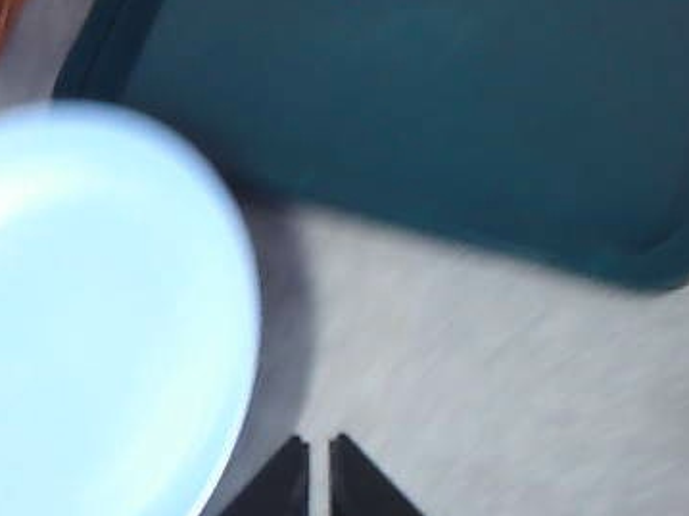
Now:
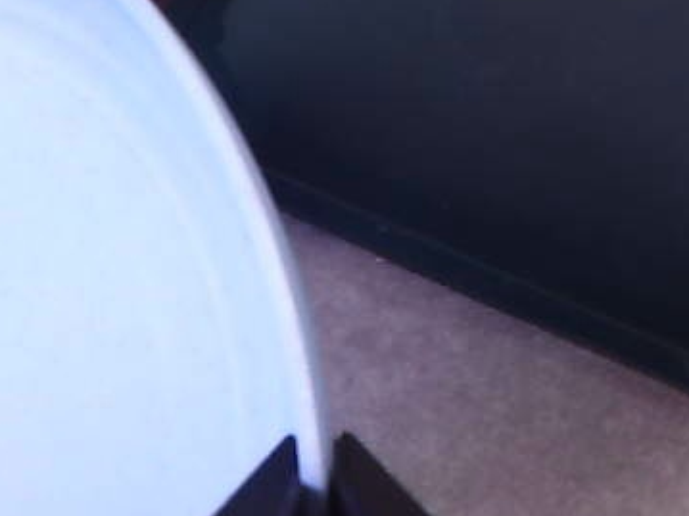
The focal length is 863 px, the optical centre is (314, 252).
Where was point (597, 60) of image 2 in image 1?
[485, 10]
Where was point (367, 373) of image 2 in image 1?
[306, 330]
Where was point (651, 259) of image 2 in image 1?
[559, 177]
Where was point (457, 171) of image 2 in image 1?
[369, 130]
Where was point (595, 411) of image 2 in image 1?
[527, 327]
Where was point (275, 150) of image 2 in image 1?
[198, 141]
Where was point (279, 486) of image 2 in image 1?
on the gripper
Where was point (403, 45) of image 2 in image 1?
[307, 28]
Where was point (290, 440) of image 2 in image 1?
on the gripper
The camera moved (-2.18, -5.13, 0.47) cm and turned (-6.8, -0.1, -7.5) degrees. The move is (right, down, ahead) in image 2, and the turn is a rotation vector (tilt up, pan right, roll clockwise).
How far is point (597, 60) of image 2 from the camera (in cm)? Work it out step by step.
Same point in image 1: (485, 10)
Lens distortion: small
Without the rotation = (485, 10) rotated by (6.8, 0.1, 7.5) degrees = (532, -79)
Parallax in y = -79 - 60 = -139 px
Pixels from centre = -79 - 252 = -331 px
Depth = (focal length * move down - pixels from centre * move ahead) / parallax = (863 * (-5.13) - (-331) * 0.47) / (-139) = (-4427.19 - (-155.57)) / (-139) = -4271.62 / (-139) = 30.7 cm
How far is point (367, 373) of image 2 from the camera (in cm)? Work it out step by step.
Same point in image 1: (306, 330)
Lens distortion: small
Without the rotation = (306, 330) rotated by (6.8, 0.1, 7.5) degrees = (304, 226)
Parallax in y = 226 - 373 = -147 px
Pixels from centre = 226 - 252 = -26 px
Depth = (focal length * move down - pixels from centre * move ahead) / parallax = (863 * (-5.13) - (-26) * 0.47) / (-147) = (-4427.19 - (-12.22)) / (-147) = -4414.97 / (-147) = 30.0 cm
